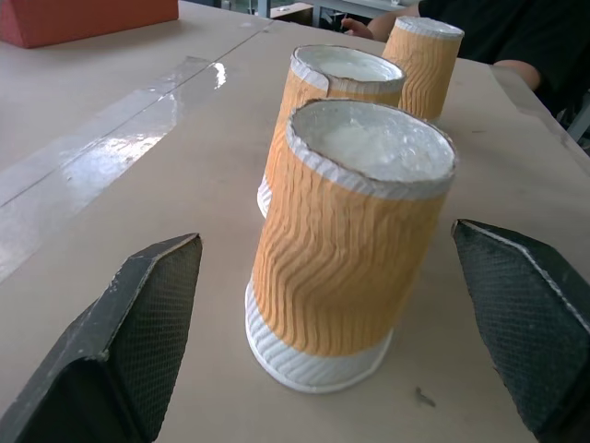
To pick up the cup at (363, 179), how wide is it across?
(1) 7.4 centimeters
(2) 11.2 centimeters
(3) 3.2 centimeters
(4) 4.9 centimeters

4

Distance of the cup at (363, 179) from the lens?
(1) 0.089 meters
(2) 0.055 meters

1

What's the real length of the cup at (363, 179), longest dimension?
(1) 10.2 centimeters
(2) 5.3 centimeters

1

